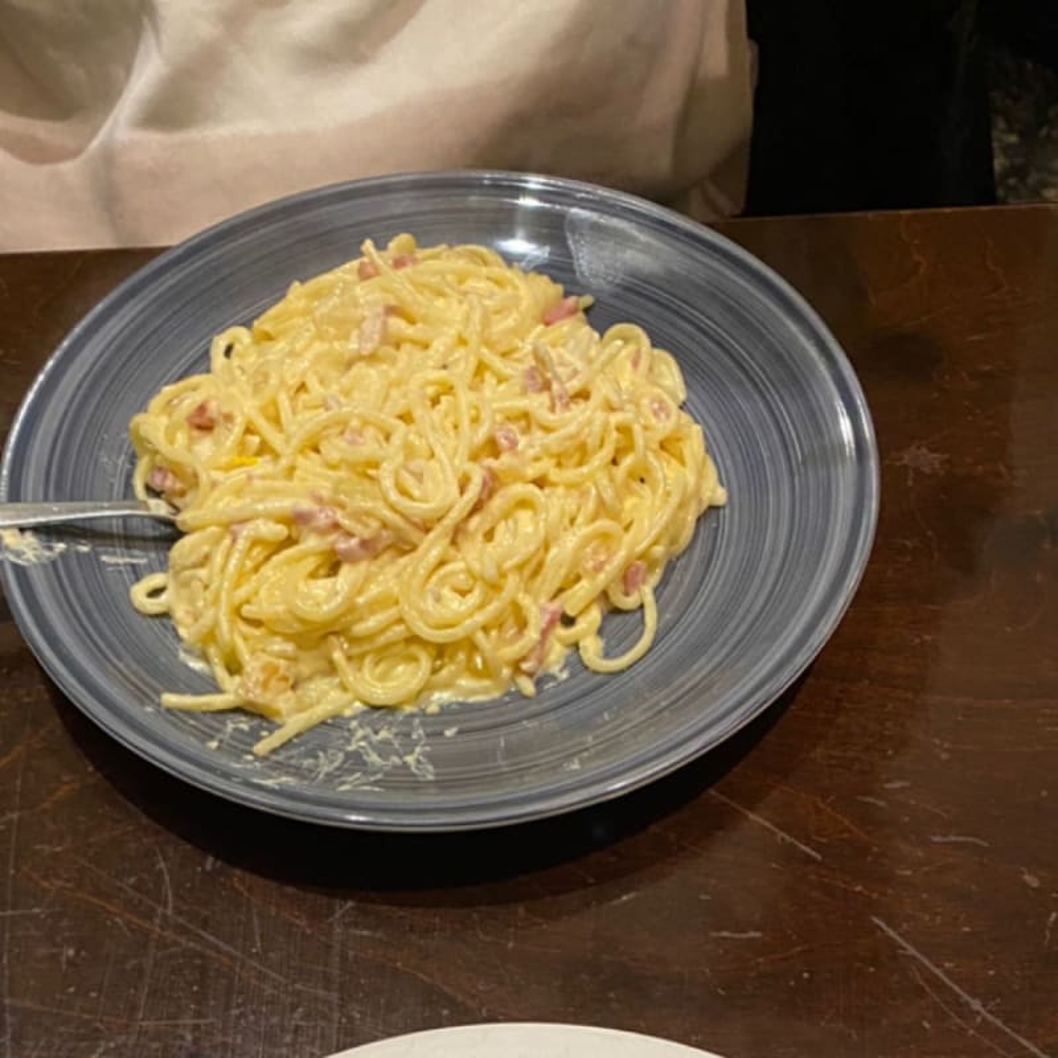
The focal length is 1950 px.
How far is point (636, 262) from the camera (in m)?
0.68
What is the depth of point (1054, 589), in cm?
60.2
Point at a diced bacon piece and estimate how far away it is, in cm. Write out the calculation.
Location: (545, 634)
Edges: (529, 673), (556, 602)
Apparent size = √((556 - 529)² + (673 - 602)²) = 76 px
Real size ≈ 2.3 cm
Depth = focal length · real size / apparent size = 1950 · 2.3 / 76 = 59.0 cm
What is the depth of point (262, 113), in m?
0.77
